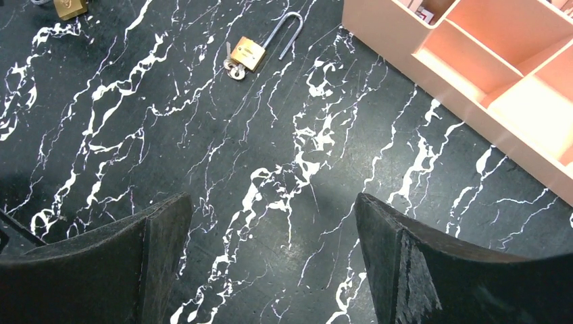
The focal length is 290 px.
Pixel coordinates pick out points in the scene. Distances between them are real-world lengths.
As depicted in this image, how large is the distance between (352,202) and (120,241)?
24.8cm

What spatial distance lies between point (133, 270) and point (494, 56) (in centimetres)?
28.7

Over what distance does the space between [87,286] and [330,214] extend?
0.833 feet

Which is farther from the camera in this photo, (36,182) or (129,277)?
(36,182)

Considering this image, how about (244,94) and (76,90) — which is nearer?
(244,94)

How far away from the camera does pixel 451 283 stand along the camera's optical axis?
2.52 inches

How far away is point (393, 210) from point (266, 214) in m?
0.212

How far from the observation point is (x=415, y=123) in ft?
0.984

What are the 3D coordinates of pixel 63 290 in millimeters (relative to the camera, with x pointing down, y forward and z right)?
(28, 64, -49)

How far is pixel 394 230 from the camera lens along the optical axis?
0.096 m

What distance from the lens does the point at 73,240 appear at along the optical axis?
0.087 metres

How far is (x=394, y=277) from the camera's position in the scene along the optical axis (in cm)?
9.7

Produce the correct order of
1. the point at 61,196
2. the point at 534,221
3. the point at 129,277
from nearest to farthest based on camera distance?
the point at 129,277, the point at 534,221, the point at 61,196

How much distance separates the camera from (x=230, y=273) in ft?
1.037

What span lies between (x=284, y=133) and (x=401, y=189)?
13.4cm

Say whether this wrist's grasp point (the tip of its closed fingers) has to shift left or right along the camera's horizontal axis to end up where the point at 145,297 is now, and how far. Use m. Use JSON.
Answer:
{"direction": "left", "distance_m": 0.041}

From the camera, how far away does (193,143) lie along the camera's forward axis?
32.6cm

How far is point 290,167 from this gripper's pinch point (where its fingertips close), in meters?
0.165

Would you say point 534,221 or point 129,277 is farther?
point 534,221

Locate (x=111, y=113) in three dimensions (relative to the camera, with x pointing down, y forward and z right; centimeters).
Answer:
(-6.0, 33.9, -20.4)

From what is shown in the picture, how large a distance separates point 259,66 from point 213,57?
0.180 feet

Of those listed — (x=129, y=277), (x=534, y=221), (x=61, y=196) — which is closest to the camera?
(x=129, y=277)

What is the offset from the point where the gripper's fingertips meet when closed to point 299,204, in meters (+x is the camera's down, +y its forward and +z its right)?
(0.025, 0.161, 0.020)

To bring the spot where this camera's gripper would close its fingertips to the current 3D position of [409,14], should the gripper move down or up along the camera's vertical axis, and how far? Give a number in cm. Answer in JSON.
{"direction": "up", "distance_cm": 13.2}

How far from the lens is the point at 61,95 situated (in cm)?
34.7

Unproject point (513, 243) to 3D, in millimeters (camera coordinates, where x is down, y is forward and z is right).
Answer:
(77, 285, 223)

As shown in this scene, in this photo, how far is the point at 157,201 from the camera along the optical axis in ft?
1.078
